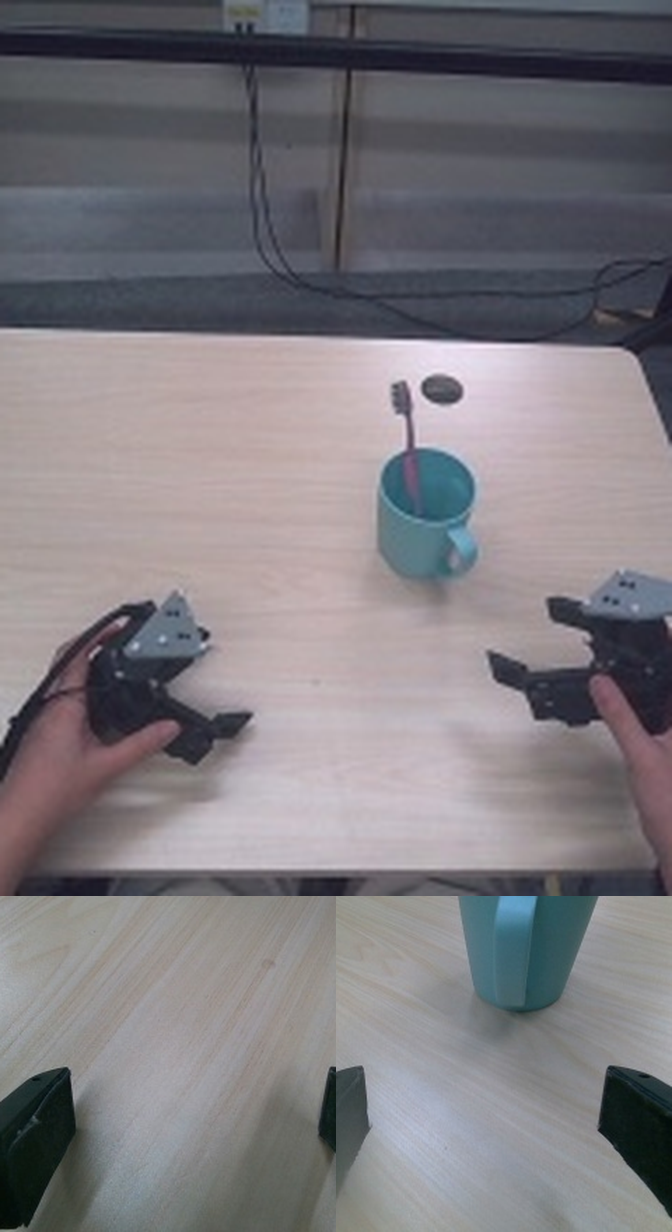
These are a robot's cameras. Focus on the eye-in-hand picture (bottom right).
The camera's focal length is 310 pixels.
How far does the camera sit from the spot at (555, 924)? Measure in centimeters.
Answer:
About 17 cm.
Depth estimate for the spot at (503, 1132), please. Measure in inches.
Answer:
Its depth is about 7 in.
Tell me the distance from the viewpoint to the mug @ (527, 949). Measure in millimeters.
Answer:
The depth is 143 mm.
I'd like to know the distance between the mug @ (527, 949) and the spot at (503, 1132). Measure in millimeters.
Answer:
I'd say 93 mm.
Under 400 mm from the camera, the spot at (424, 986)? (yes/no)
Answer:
yes
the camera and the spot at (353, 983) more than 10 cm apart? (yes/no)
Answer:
yes
